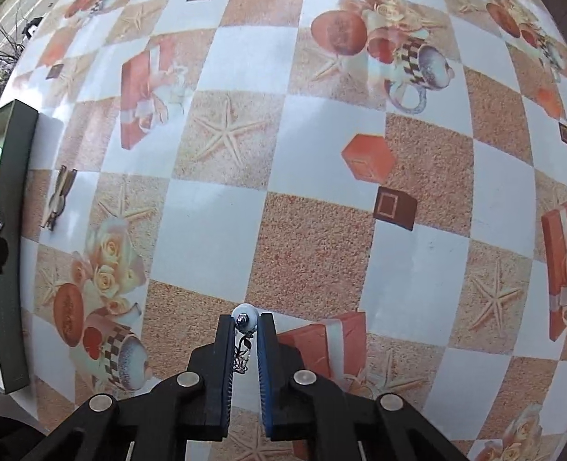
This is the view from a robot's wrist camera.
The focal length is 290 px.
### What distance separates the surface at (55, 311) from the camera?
0.171 metres

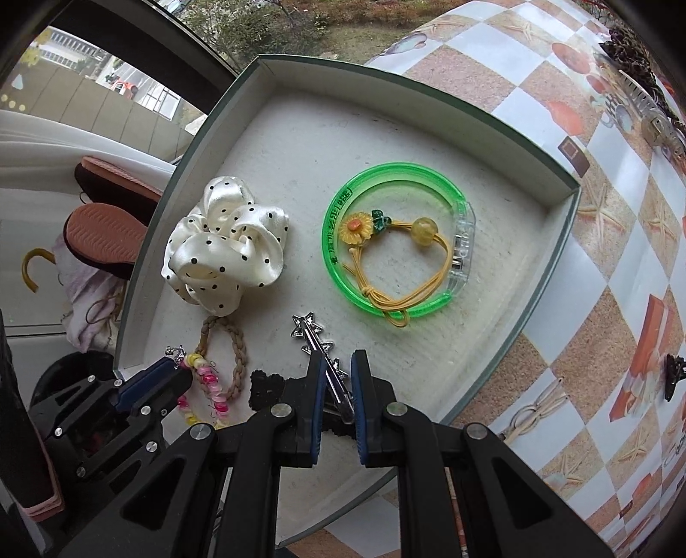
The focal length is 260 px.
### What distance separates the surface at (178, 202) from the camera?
0.156 metres

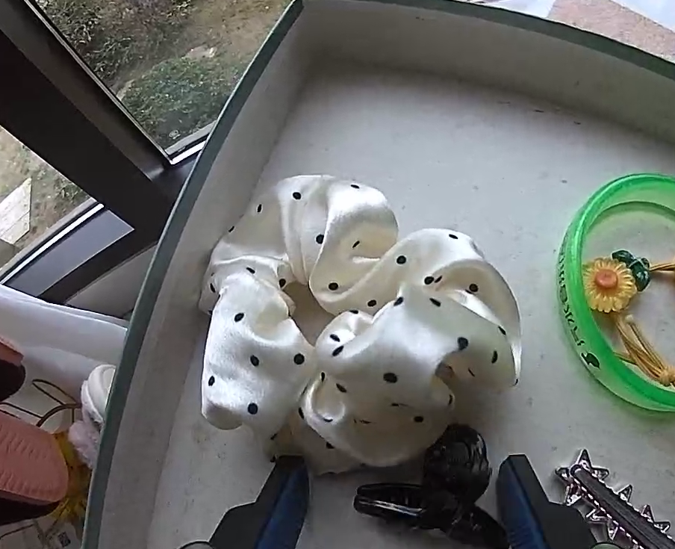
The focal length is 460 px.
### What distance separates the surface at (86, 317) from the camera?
0.594 metres

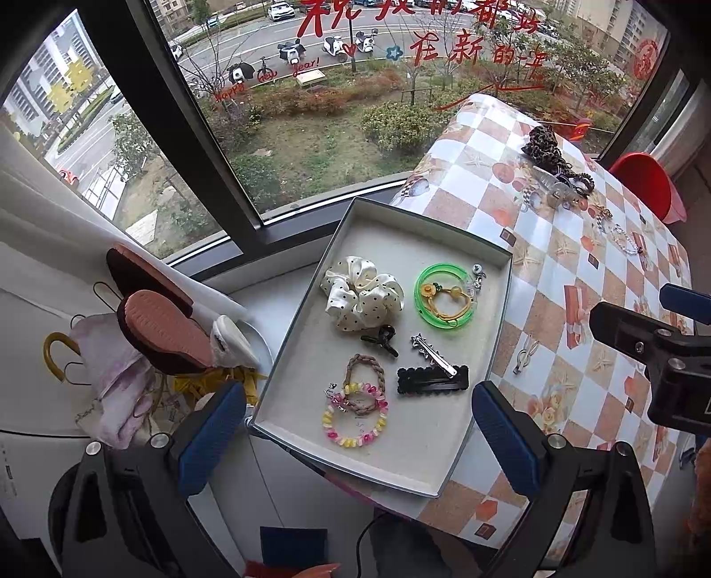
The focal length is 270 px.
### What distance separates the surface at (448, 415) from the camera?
0.273 metres

